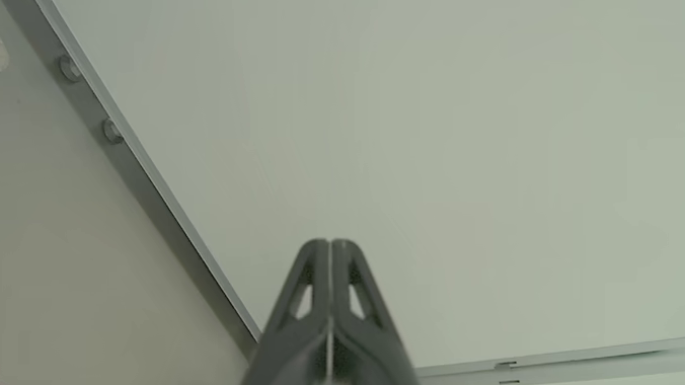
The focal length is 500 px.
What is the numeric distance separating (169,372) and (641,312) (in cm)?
71.4

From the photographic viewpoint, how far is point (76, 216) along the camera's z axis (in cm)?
63.2

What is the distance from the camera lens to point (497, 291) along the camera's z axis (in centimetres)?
74.3

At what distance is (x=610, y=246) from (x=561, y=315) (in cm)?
14.1

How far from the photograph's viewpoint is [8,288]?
515mm

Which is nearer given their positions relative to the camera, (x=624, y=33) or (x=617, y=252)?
(x=624, y=33)

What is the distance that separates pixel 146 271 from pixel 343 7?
477 millimetres

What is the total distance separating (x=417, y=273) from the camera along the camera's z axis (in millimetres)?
741

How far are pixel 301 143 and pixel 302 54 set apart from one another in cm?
11.6

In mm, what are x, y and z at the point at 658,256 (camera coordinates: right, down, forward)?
(426, 87, 671)

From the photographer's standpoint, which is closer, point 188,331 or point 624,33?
point 624,33

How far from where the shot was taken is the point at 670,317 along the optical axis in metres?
0.726

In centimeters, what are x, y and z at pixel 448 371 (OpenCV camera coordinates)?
(18.7, 31.4, 85.1)

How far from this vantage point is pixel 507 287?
2.416 ft

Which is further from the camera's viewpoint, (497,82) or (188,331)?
(188,331)

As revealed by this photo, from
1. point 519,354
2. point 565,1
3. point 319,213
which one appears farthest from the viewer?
point 519,354

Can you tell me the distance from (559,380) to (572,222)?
0.334 meters

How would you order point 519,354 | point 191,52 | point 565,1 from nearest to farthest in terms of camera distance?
1. point 565,1
2. point 191,52
3. point 519,354

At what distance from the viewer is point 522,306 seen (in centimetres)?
75.3

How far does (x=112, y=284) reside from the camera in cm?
66.3

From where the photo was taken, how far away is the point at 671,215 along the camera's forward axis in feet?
2.077

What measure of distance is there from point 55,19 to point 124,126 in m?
0.150

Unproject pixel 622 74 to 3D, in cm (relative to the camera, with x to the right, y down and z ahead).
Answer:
(30.3, -12.7, 55.1)
